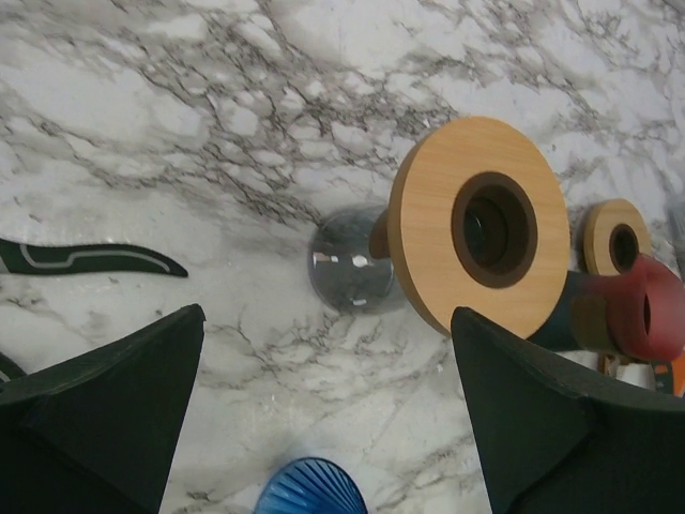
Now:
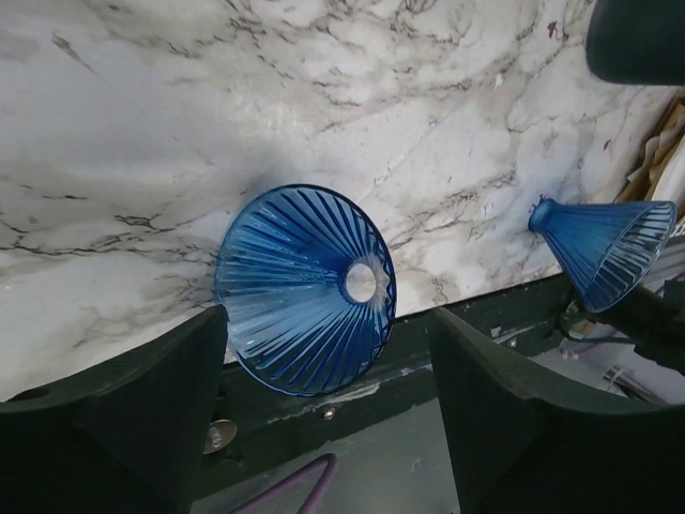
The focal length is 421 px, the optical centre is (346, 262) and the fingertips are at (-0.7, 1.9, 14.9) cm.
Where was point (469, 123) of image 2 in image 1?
[427, 399]
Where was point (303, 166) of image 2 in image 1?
[309, 445]
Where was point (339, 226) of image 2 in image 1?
[340, 491]
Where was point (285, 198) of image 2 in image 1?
[298, 470]
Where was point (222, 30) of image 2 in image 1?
[256, 373]
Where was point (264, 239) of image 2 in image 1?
[286, 504]
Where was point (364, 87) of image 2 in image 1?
[344, 388]
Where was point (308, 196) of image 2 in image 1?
[314, 467]
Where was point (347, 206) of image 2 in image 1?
[342, 474]
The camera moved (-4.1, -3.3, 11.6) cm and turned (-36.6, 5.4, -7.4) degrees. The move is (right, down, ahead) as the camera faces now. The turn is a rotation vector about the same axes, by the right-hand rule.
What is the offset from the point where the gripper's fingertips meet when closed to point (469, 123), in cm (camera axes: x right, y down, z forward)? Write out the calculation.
In image 1: (427, 399)
Lens distortion: small
With the camera's turn undone = (427, 399) rotated by (36.6, -5.4, 7.4) degrees = (385, 128)
Parallax in x = 385 − 469 = -84 px
Pixels from centre = 385 − 346 = 39 px
Depth = (focal length × move right − pixels from centre × move ahead) / parallax = (421 × (-4.1) − 39 × 11.6) / (-84) = (-1726.1 − 452.4) / (-84) = -2178.5 / (-84) = 25.9 cm
Right of the camera = (x − centre x) × depth / focal length = (469 − 346) × 25.9 / 421 = 7.6 cm
Down from the camera = (y − centre y) × depth / focal length = (123 − 262) × 25.9 / 421 = -8.6 cm
From the fingertips = (right, down, depth) − fingertips = (7.6, -8.6, 25.9) − (-0.7, 1.9, 14.9) = (8.3, -10.5, 11.0) cm
Is that point where the fingertips would close? no
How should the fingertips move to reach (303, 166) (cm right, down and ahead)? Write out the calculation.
In image 1: (309, 445)
Lens distortion: small
With the camera's turn undone = (309, 445) rotated by (36.6, -5.4, 7.4) degrees = (266, 156)
Parallax in x = 266 − 303 = -37 px
Pixels from centre = 266 − 346 = -80 px
Depth = (focal length × move right − pixels from centre × move ahead) / parallax = (421 × (-4.1) − (-80) × 11.6) / (-37) = (-1726.1 − (-928)) / (-37) = -798.1 / (-37) = 21.6 cm
Right of the camera = (x − centre x) × depth / focal length = (303 − 346) × 21.6 / 421 = -2.2 cm
Down from the camera = (y − centre y) × depth / focal length = (166 − 262) × 21.6 / 421 = -4.9 cm
From the fingertips = (right, down, depth) − fingertips = (-2.2, -4.9, 21.6) − (-0.7, 1.9, 14.9) = (-1.5, -6.8, 6.7) cm
Is that point where the fingertips would close? no
